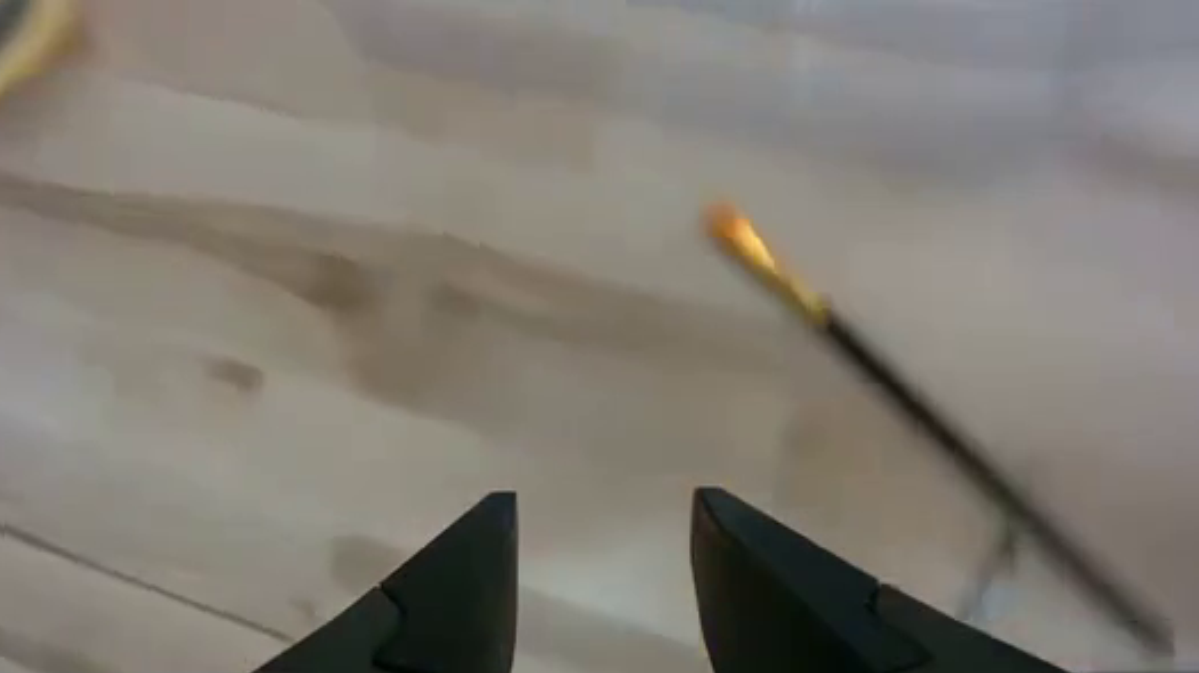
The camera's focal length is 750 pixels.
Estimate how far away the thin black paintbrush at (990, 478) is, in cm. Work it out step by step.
True span: about 17.7 cm
Edge pixels: (710, 209), (1169, 650)
Span in the image = sqrt((1169 - 710)^2 + (650 - 209)^2) = 637 px
Depth = focal length * true span / span in the image = 750 * 17.7 / 637 = 20.8 cm
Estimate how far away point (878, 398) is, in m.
0.218
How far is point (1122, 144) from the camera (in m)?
0.205
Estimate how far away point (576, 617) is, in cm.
23.6
